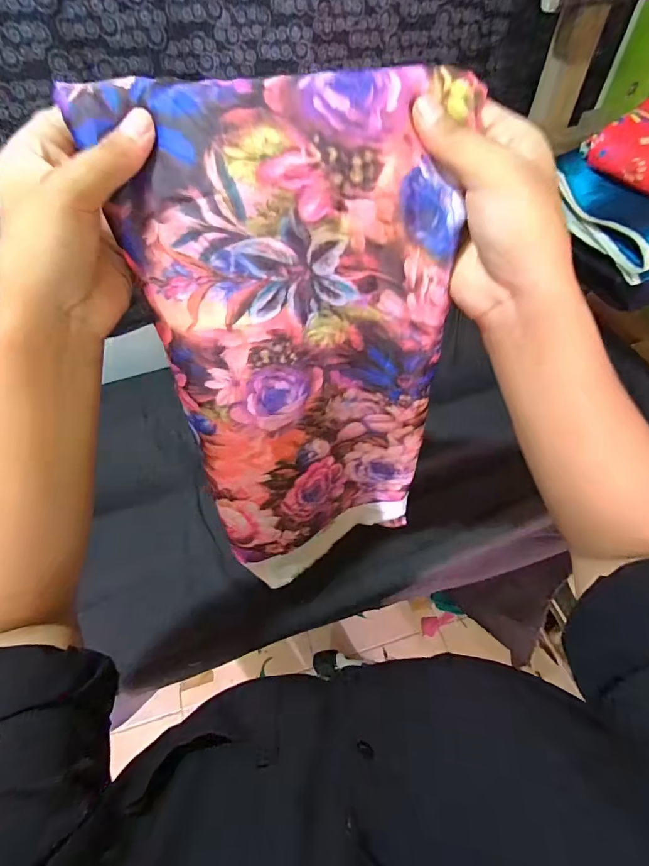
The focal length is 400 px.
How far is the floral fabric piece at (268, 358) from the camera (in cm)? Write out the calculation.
Edges: (271, 76), (271, 588)
Actual size ≈ 40.0 cm
Size in pixels = 588 - 76 = 512 px
Distance = focal length · actual size / size in pixels = 400 · 40.0 / 512 = 31.2 cm
